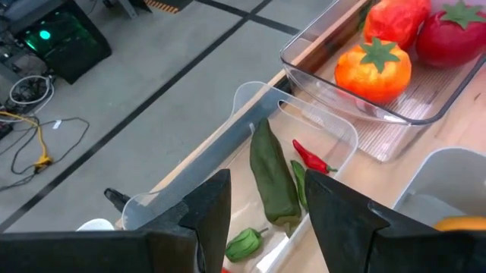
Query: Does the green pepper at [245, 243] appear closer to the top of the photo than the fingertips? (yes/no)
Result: no
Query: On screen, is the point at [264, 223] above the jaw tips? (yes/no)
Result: no
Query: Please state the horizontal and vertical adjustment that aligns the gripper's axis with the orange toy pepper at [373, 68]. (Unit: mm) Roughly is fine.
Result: right by 130 mm; up by 37 mm
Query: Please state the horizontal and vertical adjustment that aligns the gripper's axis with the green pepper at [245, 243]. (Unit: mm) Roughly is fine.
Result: left by 10 mm; down by 123 mm
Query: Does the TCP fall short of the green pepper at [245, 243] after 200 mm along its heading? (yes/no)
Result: no
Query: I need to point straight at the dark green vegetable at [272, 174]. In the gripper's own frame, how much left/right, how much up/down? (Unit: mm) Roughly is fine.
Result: right by 18 mm; down by 68 mm
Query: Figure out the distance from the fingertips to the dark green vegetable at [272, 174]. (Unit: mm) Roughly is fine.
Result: about 152 mm
